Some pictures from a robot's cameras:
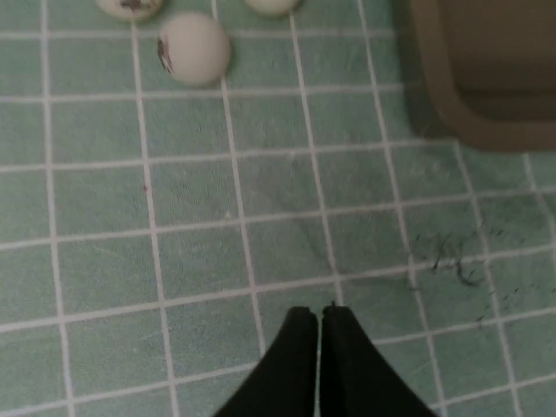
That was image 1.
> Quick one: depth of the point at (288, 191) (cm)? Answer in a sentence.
The scene depth at the point at (288, 191) is 29.8 centimetres.
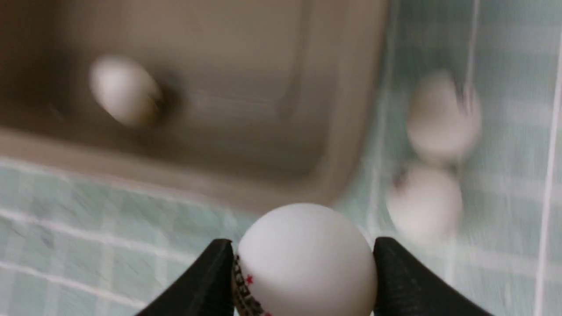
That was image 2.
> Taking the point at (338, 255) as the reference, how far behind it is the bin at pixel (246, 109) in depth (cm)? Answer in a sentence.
From the viewpoint, the bin at pixel (246, 109) is farther than the point at (338, 255) by approximately 16.1 centimetres.
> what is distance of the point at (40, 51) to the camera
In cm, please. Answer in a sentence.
From where the picture was taken, the point at (40, 51) is about 29.5 centimetres away.
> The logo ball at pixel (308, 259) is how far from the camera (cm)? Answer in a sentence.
The logo ball at pixel (308, 259) sits 9.1 centimetres from the camera.
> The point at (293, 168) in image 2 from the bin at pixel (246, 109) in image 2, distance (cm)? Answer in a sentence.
Taking depth into account, the point at (293, 168) in image 2 and the bin at pixel (246, 109) in image 2 are 4.9 centimetres apart.
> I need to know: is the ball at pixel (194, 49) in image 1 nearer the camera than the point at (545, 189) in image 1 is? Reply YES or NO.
YES
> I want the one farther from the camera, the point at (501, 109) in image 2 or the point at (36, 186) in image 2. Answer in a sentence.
Comparing how far the point at (501, 109) in image 2 and the point at (36, 186) in image 2 are from the camera, the farther is the point at (36, 186) in image 2.
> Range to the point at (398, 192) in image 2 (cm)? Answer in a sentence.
The distance from the camera to the point at (398, 192) in image 2 is 23.0 centimetres.
